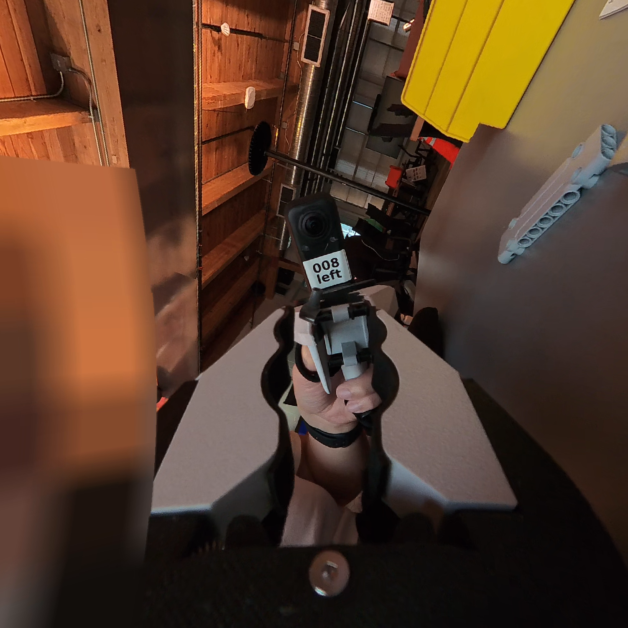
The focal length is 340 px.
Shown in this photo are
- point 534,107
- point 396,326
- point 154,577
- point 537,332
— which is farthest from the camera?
point 534,107

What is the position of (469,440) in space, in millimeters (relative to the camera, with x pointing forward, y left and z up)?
(71, -35, -29)

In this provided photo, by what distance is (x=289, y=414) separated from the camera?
333.6 cm

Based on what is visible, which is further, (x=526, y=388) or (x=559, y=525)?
(x=526, y=388)

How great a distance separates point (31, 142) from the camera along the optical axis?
9.275 ft

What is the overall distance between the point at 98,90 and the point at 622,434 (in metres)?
3.681

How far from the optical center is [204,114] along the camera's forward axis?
4.763 m

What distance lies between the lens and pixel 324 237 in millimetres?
299

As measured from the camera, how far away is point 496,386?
0.157 metres

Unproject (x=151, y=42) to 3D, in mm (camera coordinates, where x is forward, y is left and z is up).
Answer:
(2562, 1090, 1848)

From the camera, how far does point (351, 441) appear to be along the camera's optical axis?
0.310 m

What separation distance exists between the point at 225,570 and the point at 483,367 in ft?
0.550

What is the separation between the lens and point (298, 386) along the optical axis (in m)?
0.280

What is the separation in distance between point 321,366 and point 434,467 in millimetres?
135

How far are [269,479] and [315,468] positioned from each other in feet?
1.094

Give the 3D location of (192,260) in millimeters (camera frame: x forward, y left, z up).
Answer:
(3633, 1228, 528)

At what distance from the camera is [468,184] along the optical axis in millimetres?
384

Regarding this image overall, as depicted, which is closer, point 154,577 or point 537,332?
point 154,577

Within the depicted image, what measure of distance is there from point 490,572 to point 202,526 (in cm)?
4.9

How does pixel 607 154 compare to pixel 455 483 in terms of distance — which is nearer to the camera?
pixel 455 483

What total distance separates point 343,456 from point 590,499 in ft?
0.938

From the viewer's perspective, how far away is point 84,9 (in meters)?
2.580

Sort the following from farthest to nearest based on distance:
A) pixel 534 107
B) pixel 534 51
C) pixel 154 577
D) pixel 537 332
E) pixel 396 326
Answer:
1. pixel 534 51
2. pixel 534 107
3. pixel 537 332
4. pixel 396 326
5. pixel 154 577
